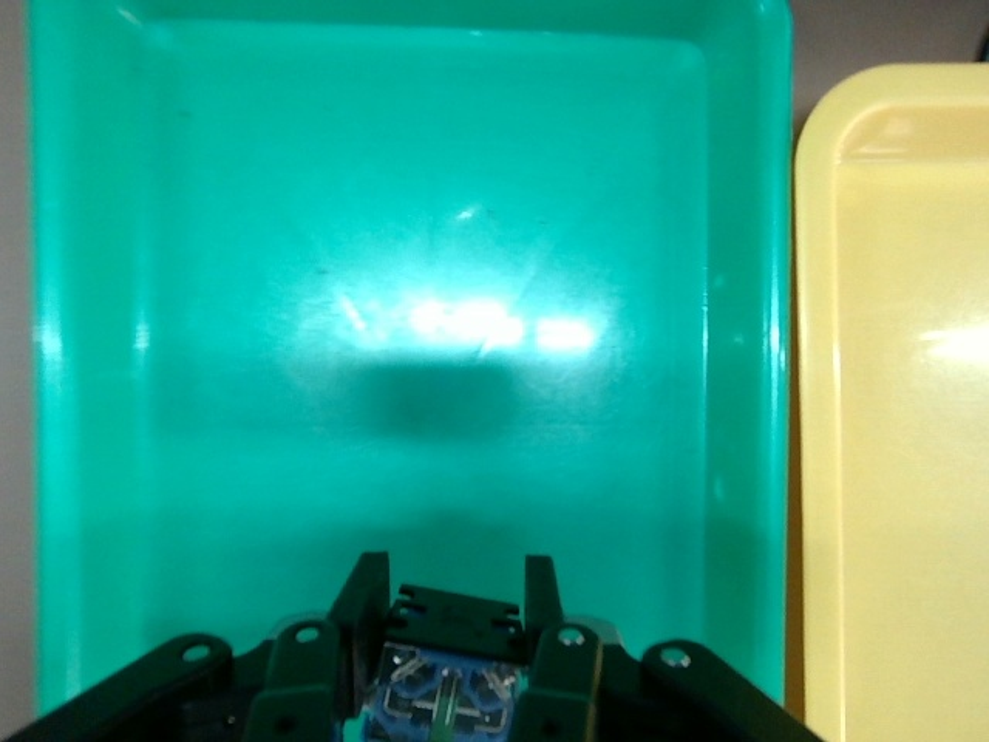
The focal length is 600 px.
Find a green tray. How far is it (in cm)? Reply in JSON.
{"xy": [410, 279], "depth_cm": 22.4}
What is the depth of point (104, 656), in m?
0.204
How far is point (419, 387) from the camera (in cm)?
22.5
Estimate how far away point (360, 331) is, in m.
0.223
